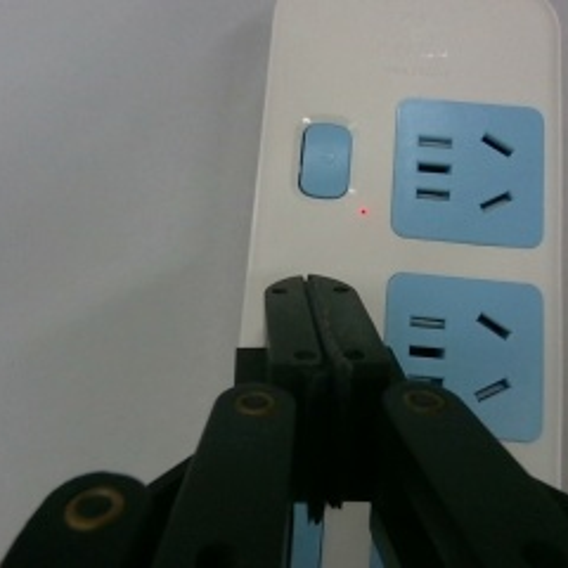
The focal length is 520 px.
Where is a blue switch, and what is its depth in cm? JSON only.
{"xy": [327, 157], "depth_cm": 12.3}
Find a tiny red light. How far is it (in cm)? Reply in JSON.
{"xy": [363, 211], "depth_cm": 12.0}
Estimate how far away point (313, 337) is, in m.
0.083
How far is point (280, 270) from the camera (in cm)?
11.8
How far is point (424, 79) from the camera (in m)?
0.126
